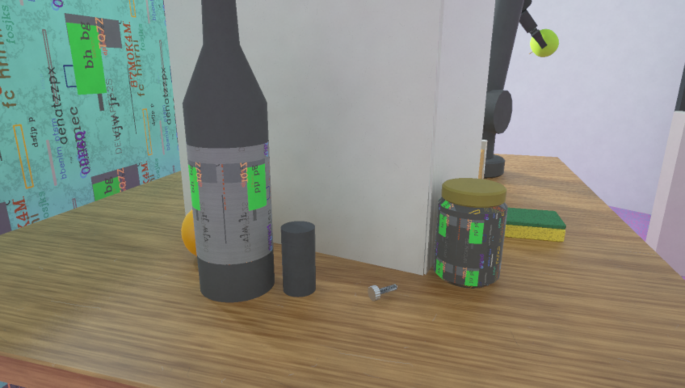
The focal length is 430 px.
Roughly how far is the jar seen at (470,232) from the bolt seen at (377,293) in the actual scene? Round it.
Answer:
My estimate is 11 cm.
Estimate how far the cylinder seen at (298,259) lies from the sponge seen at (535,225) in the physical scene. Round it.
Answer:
Roughly 33 cm.
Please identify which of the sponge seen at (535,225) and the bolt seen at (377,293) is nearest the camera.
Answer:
That would be the bolt.
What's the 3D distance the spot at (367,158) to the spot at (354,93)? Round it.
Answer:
I'd say 7 cm.
